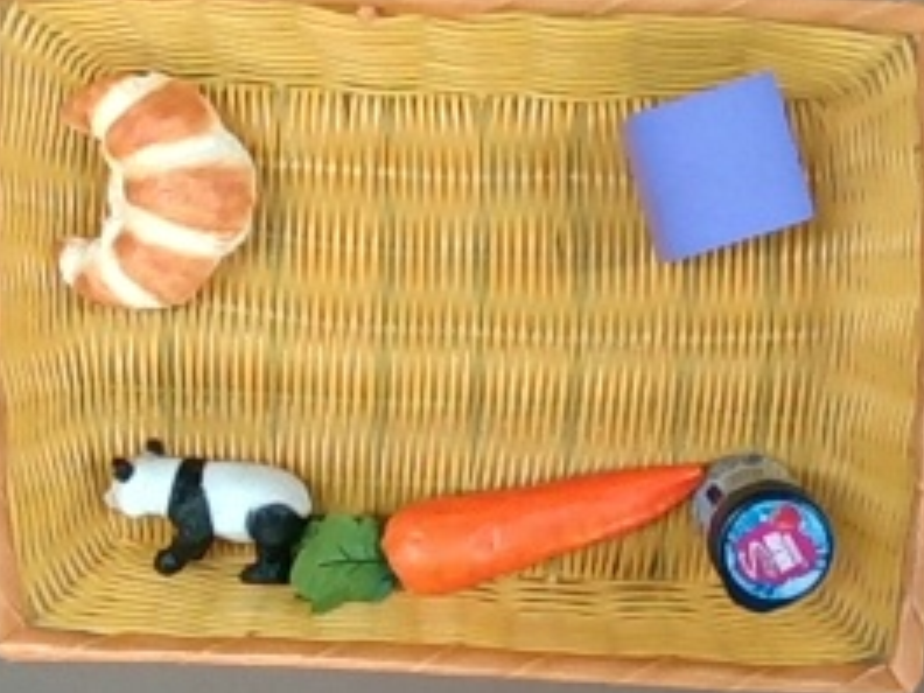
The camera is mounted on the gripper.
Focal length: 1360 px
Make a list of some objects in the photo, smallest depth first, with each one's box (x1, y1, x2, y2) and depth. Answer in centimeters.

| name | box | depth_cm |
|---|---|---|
| croissant | [60, 74, 259, 308] | 55.7 |
| toy panda | [105, 441, 312, 584] | 59.0 |
| orange carrot | [382, 466, 704, 595] | 59.1 |

